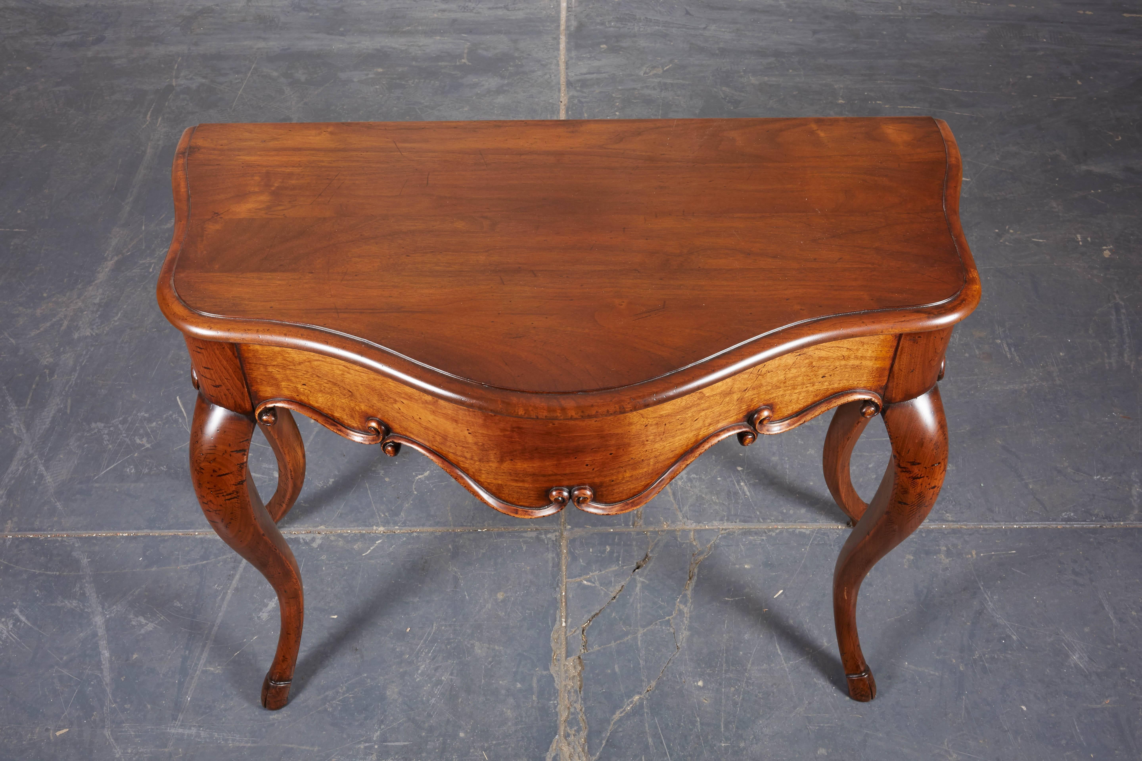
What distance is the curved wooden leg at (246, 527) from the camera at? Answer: 1.94 m.
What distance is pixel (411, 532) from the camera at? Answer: 2.53 m.
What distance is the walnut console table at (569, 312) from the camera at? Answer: 1.70 m.
